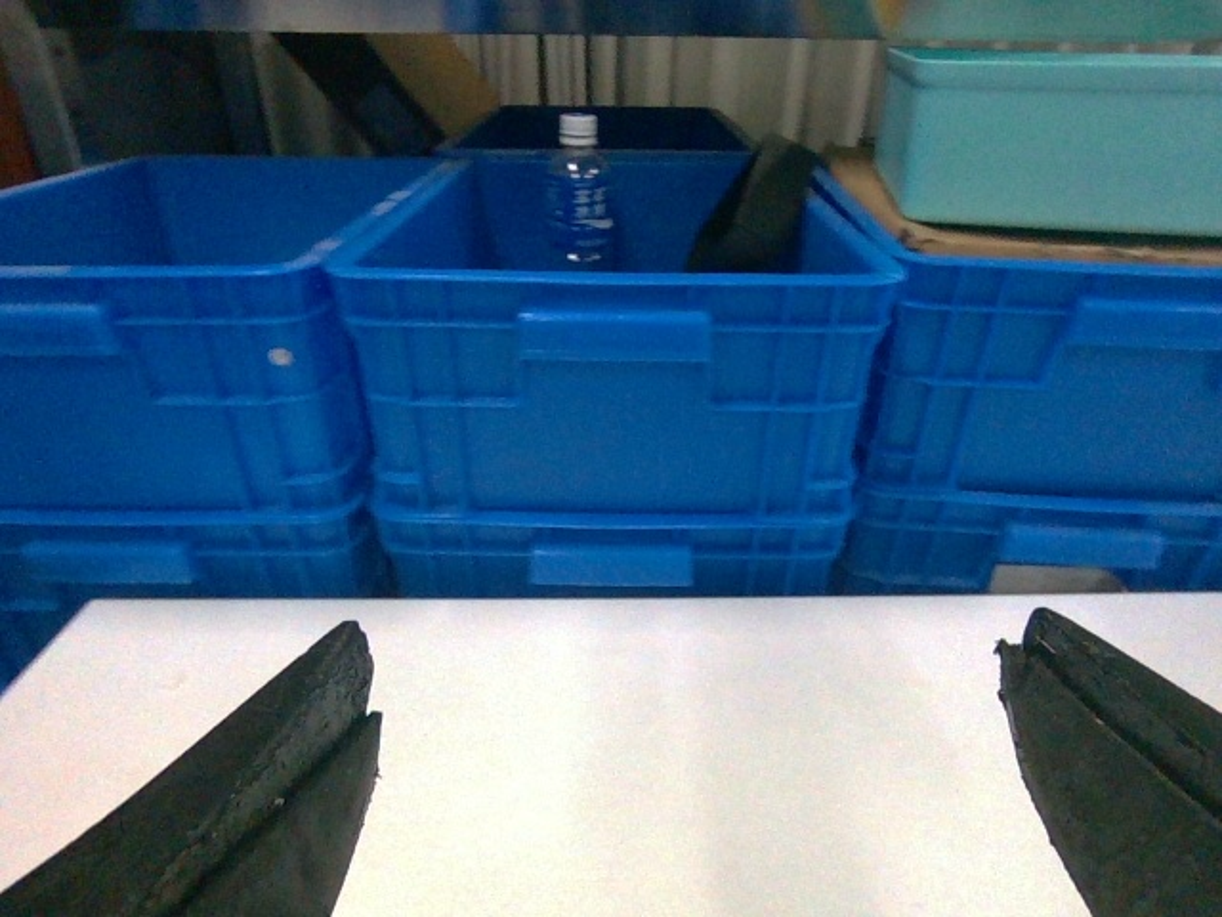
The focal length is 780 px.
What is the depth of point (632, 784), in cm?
38.2
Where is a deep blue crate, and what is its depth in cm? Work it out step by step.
Location: (646, 386)
Edges: (350, 328), (875, 343)
Size in pixels = √((875 − 350)² + (343 − 328)²) = 525 px
True size ≈ 29.2 cm
Depth = focal length × true size / size in pixels = 780 × 29.2 / 525 = 43.4 cm
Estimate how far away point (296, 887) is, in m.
0.086
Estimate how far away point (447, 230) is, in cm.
65.2
